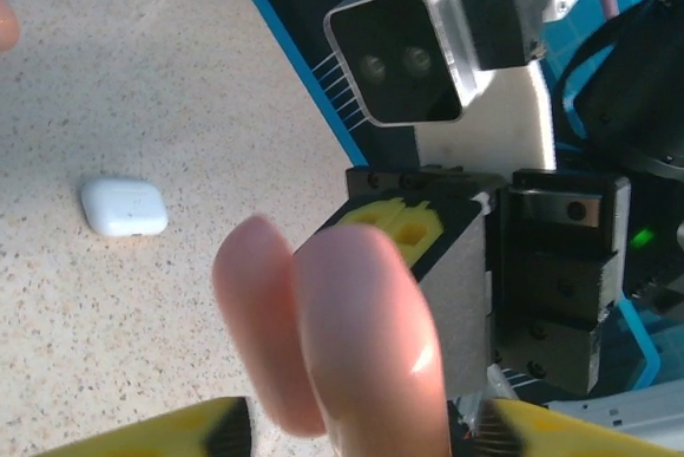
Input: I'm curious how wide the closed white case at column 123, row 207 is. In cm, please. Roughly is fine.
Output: Approximately 6 cm.
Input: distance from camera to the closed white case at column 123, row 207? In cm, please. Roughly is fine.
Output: 33 cm.
